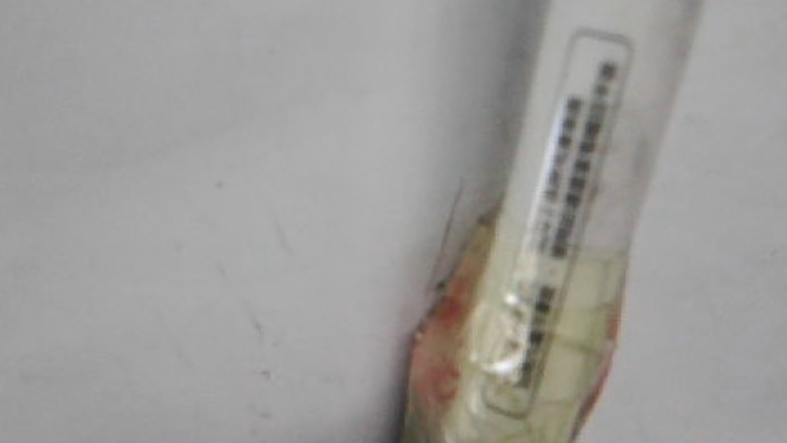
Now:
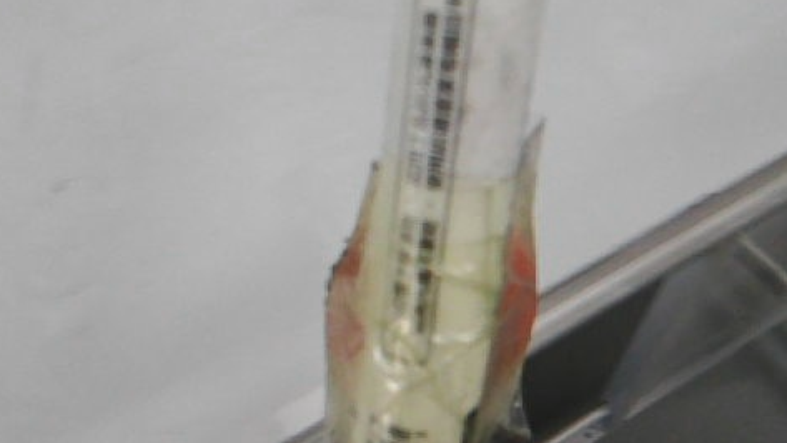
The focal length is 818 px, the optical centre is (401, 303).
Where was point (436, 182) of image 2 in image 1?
moved
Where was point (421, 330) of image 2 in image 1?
moved
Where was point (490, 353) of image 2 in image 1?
moved
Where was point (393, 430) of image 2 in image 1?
moved
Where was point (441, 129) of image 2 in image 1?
moved
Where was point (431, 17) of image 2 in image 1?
moved
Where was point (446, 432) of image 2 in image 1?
moved
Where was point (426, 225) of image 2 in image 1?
moved
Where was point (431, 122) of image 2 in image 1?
moved
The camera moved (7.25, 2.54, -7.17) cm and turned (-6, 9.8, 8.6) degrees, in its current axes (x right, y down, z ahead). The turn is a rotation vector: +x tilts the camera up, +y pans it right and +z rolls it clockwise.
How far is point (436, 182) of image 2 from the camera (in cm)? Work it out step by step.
In image 1: it moved, so can't triangulate
Estimated depth ≈ 8.6 cm
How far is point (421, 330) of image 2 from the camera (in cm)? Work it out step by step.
In image 1: it moved, so can't triangulate
Estimated depth ≈ 9.3 cm
